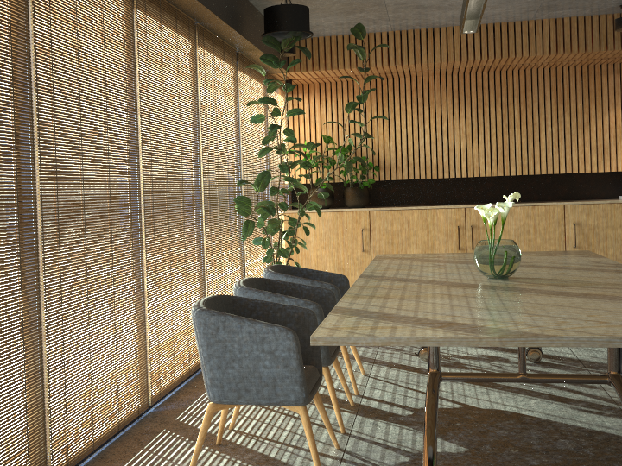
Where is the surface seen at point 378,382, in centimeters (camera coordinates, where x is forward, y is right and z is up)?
(612, 53, -118)

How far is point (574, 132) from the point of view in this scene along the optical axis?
409 inches

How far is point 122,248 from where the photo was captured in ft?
16.4

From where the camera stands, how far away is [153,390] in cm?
552

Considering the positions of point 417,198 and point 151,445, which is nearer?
point 151,445

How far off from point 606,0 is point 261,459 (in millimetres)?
6589

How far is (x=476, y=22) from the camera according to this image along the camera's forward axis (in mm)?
6399

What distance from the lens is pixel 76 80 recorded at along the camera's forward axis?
4.37 meters

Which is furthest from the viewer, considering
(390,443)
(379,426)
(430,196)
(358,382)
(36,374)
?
(430,196)

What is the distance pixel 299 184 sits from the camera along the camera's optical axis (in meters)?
8.93

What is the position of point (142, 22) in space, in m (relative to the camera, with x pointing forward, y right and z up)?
(5.44, -1.22, 1.53)

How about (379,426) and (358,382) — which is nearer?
(379,426)

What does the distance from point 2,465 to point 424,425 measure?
1.97 m

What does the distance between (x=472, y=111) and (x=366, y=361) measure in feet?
16.2

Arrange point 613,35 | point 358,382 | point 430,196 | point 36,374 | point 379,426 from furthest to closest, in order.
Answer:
point 430,196 > point 613,35 > point 358,382 > point 379,426 > point 36,374

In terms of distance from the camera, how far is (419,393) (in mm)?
5783

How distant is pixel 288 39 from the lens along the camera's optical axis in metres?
7.44

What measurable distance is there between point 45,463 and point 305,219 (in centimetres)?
673

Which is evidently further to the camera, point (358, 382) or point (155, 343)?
point (358, 382)

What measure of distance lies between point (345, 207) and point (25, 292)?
7.49m

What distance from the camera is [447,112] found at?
35.5 ft

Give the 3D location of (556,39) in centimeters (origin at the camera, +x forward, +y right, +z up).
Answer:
(934, 296, 234)

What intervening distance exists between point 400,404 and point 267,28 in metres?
3.85
